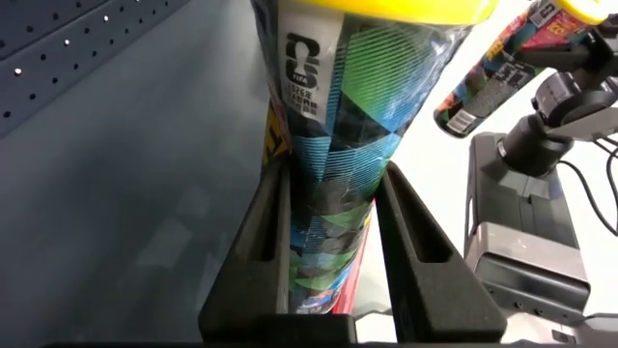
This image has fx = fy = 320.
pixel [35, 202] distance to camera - 23.3 cm
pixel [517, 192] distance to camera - 47.4 cm
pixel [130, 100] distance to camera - 30.8 cm
